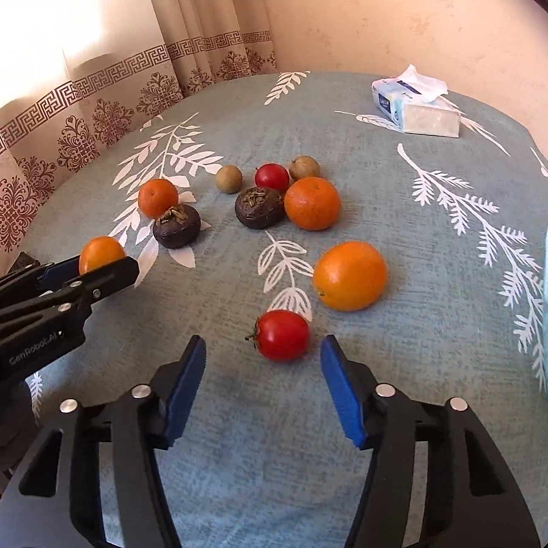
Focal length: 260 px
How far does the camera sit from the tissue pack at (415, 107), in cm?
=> 22
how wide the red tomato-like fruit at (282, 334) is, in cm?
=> 3
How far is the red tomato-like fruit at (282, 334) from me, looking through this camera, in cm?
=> 12
